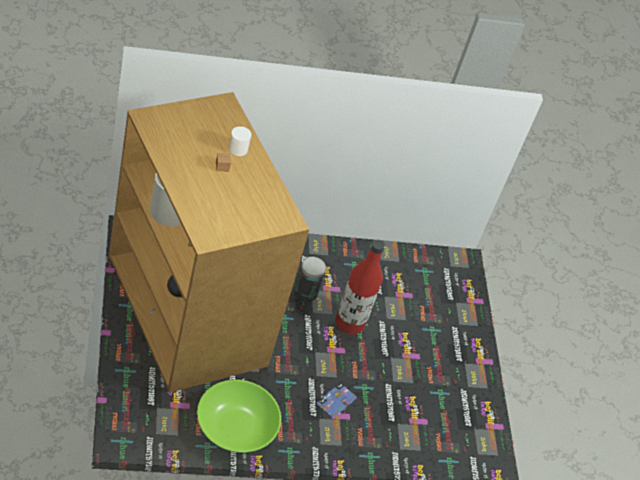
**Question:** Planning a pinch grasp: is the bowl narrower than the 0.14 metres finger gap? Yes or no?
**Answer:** No.

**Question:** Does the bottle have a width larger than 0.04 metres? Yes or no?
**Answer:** Yes.

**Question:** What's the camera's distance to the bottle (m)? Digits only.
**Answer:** 3.14

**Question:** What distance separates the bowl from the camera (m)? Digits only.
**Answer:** 3.04

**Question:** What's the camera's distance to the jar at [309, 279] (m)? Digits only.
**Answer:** 3.23

